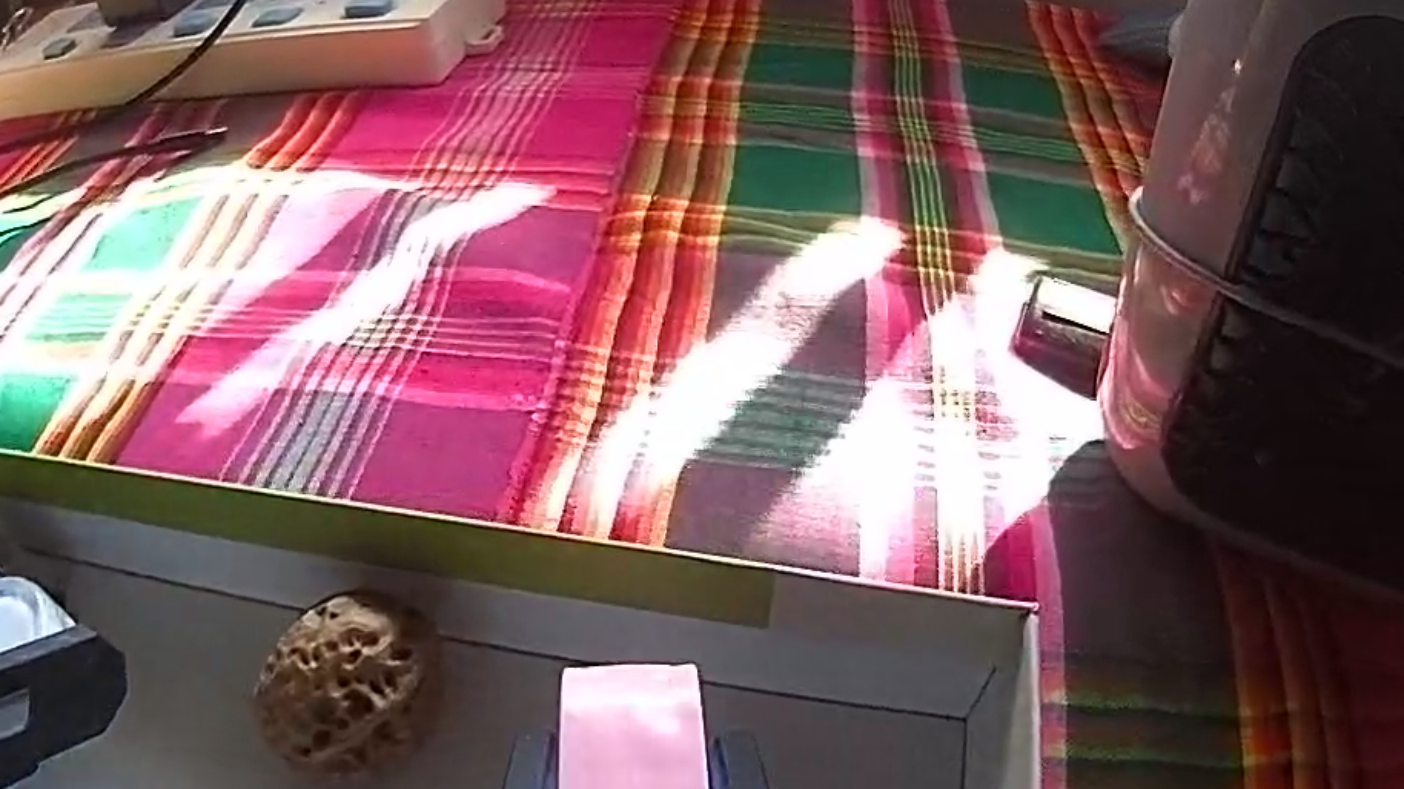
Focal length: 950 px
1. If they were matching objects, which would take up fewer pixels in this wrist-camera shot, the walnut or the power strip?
the power strip
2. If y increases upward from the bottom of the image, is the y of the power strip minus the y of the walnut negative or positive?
positive
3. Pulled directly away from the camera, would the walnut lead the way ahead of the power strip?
no
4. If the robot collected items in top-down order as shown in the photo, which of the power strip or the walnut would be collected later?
the walnut
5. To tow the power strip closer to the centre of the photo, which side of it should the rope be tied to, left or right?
right
